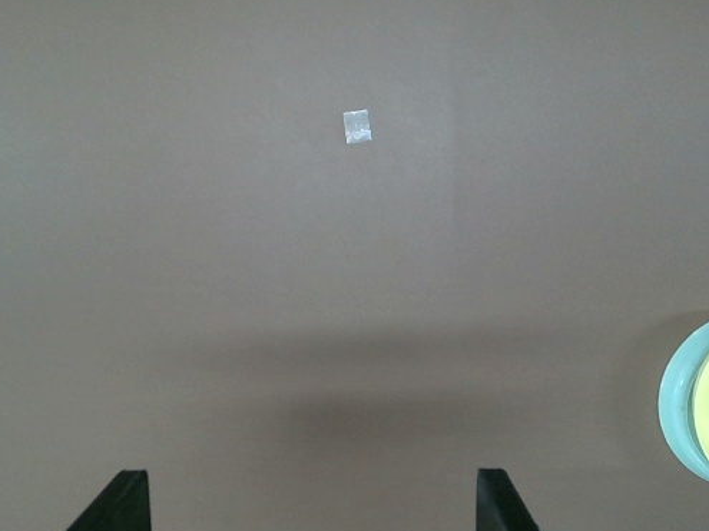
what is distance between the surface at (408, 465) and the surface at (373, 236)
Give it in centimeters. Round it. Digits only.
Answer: 24
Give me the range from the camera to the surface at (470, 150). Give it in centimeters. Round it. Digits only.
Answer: 53
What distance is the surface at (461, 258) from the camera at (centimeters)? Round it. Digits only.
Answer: 54
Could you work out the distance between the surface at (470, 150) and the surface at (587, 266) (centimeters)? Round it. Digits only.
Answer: 16
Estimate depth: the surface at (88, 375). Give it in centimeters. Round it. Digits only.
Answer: 57
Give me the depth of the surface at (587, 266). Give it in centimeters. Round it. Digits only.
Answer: 53
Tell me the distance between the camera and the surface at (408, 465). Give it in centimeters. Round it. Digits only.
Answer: 56
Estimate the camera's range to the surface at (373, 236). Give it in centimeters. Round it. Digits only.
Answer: 54
